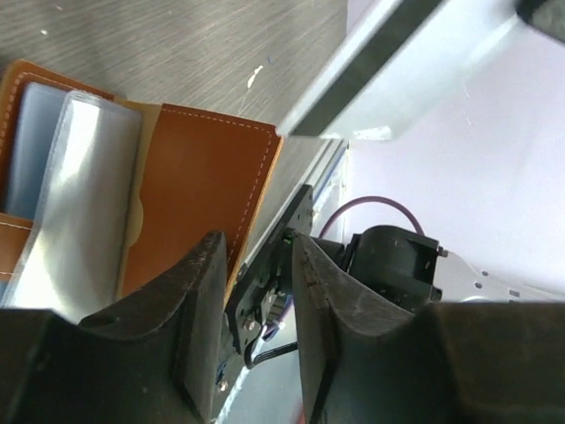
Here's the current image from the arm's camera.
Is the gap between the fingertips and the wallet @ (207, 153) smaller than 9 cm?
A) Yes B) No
A) Yes
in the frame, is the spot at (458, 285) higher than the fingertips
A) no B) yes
A) no
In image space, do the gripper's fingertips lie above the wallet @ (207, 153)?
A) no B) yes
A) no
